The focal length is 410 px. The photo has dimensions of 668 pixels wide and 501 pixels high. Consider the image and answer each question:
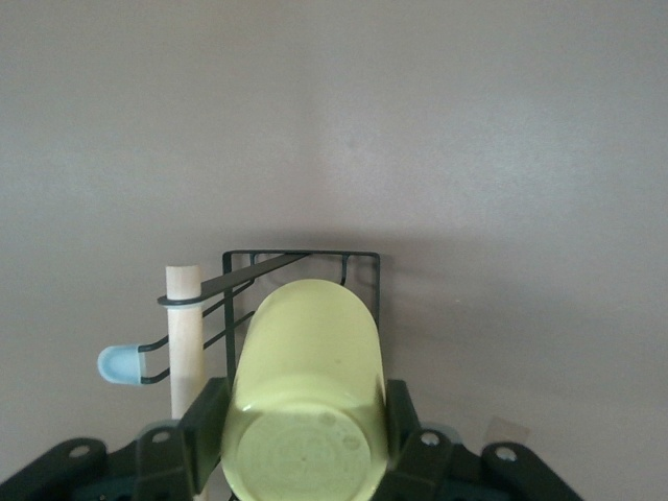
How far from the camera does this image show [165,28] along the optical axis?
339mm

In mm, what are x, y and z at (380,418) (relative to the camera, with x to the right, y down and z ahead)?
(15, 59, 143)

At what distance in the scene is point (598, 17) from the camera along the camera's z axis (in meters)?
0.273

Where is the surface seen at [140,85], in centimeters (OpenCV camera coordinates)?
(-17.1, -14.6, 34.9)

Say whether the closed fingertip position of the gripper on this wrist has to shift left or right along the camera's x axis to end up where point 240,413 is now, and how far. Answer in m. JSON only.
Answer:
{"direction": "left", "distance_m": 0.022}

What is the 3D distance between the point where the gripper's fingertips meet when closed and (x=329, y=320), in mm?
34

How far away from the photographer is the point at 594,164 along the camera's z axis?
0.282 m

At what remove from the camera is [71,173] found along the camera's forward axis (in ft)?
1.226

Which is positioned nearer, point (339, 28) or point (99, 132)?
point (339, 28)

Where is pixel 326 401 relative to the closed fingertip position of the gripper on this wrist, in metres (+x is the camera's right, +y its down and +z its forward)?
(0.007, -0.010, -0.030)

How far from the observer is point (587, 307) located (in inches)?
11.52

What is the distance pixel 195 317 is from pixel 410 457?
0.329 ft

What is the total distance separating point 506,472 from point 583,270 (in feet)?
0.788

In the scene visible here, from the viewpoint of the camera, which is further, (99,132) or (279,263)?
(99,132)

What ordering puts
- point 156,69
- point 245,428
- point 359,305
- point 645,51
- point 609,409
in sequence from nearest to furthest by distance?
point 245,428 < point 359,305 < point 645,51 < point 609,409 < point 156,69

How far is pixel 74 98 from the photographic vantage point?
1.197 ft

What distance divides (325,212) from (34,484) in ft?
0.838

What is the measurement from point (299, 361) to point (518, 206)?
0.221m

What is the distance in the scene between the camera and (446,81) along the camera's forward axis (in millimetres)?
297

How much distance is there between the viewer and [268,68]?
12.75 inches

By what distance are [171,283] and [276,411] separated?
66mm

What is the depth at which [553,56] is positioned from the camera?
0.281 meters

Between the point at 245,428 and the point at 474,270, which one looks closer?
the point at 245,428

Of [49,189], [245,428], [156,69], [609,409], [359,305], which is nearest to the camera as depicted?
[245,428]

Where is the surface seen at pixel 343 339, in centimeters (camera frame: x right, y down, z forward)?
(0.3, 3.6, 16.7)

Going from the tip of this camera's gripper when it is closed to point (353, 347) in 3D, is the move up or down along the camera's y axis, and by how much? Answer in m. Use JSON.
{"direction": "up", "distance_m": 0.021}

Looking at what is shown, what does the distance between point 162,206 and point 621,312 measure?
37.6cm
